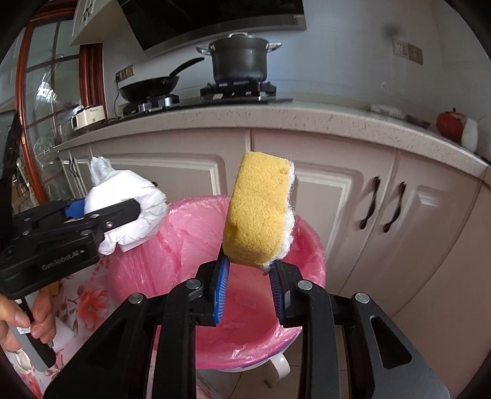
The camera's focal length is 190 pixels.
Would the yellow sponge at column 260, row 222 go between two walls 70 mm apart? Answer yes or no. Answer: yes
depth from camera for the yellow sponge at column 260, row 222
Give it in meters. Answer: 0.084 m
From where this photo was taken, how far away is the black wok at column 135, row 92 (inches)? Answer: 24.2 in
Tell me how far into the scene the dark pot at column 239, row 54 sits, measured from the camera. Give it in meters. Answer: 0.452 m
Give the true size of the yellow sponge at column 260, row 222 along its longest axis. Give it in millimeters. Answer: 58 mm
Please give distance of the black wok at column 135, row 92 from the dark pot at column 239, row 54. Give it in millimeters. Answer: 490 mm
